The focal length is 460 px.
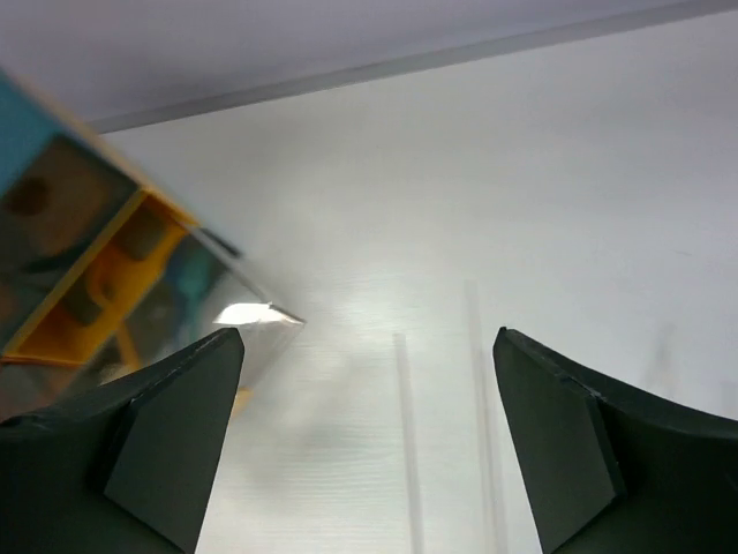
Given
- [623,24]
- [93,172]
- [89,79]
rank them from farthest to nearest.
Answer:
[89,79] → [623,24] → [93,172]

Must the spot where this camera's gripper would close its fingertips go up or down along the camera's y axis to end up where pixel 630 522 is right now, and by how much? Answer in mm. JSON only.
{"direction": "down", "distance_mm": 18}

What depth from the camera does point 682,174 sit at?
399 millimetres

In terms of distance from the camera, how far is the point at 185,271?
0.450m

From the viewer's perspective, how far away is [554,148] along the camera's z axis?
1.435 ft

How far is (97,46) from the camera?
51.3cm

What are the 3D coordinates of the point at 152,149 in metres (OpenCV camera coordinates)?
(-0.268, -0.159, 0.570)

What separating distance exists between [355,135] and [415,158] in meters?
0.076

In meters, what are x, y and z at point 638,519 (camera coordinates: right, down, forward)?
(0.042, 0.038, 0.069)

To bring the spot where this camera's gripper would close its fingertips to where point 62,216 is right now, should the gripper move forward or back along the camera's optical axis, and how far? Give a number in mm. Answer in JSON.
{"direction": "forward", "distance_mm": 171}

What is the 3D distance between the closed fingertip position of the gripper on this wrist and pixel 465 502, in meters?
0.283

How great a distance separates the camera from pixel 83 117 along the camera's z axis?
0.626m

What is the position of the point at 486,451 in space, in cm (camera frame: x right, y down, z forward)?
(10.0, 14.5, 37.3)

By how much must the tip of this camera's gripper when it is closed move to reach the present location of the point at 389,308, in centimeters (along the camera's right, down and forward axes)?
(2.3, 1.1, 28.1)

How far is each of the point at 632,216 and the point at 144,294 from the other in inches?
17.63

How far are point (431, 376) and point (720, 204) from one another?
28.7cm

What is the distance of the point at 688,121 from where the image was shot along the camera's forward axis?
1.353ft

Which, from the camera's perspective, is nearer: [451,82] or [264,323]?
[264,323]

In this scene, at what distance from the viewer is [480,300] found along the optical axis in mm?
411

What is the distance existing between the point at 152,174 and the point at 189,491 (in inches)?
20.85

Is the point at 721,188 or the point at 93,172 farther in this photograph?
the point at 721,188

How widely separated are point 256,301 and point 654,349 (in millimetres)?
362

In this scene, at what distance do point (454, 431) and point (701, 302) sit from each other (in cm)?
22.6

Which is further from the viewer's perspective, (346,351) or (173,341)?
(173,341)

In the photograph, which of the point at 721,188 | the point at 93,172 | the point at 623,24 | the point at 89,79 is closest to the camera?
the point at 93,172

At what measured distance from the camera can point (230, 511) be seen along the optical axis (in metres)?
0.410

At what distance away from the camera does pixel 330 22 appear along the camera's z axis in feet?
1.620
